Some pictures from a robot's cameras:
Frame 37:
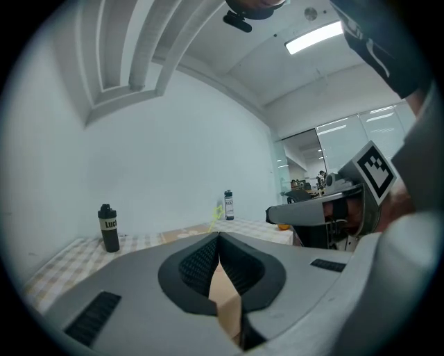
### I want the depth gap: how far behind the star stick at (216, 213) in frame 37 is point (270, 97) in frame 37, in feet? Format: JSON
{"answer_ft": 4.6}

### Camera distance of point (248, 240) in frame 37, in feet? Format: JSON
{"answer_ft": 0.3}

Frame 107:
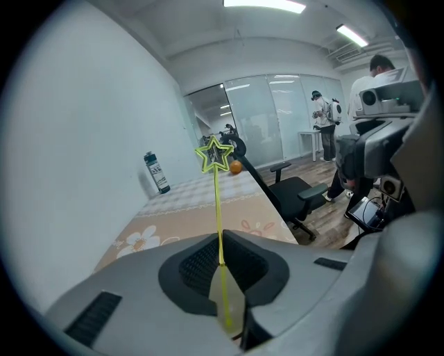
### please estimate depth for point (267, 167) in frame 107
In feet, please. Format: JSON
{"answer_ft": 9.3}

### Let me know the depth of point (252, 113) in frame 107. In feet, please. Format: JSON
{"answer_ft": 7.6}

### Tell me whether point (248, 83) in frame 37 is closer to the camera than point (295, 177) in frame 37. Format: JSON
{"answer": true}

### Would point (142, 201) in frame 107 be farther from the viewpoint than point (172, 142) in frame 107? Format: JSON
{"answer": false}

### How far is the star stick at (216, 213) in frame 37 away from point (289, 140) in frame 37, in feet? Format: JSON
{"answer_ft": 9.0}

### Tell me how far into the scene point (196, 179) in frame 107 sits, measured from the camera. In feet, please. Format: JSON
{"answer_ft": 2.1}

